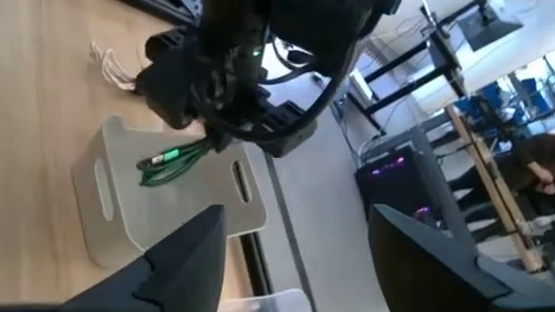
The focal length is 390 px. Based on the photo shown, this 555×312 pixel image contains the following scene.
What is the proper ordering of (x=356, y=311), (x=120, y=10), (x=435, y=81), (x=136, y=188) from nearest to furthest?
(x=136, y=188)
(x=120, y=10)
(x=356, y=311)
(x=435, y=81)

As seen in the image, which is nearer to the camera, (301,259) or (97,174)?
(97,174)

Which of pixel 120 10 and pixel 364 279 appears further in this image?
pixel 364 279

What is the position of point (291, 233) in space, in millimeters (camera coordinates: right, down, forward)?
(75, 431, 2154)

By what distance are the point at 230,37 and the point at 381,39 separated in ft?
13.302

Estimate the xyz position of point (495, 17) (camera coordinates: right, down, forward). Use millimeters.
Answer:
(1650, -1053, 2935)

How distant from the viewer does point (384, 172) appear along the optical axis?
2.919 meters

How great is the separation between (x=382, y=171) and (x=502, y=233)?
2.866 feet

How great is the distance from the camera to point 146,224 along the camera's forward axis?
1.390 ft

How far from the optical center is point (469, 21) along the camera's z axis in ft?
9.971

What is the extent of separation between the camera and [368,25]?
0.856 ft

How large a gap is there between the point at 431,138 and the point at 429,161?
1.639 feet

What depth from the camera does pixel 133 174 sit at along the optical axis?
442 millimetres

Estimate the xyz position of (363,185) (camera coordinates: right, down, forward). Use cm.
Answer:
(66.3, 23.0, 299.6)

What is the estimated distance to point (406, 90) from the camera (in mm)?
3328

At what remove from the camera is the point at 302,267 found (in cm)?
209.9

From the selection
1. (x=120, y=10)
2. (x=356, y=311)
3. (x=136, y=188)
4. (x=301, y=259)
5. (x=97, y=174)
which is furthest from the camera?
(x=356, y=311)

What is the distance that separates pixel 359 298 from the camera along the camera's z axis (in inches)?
94.24

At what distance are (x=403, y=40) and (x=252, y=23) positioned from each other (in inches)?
158.25

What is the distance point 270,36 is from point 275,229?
182.3 cm

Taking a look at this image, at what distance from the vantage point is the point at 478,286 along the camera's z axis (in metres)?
0.062

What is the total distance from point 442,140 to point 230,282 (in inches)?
118.71

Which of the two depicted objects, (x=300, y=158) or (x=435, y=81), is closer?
(x=300, y=158)
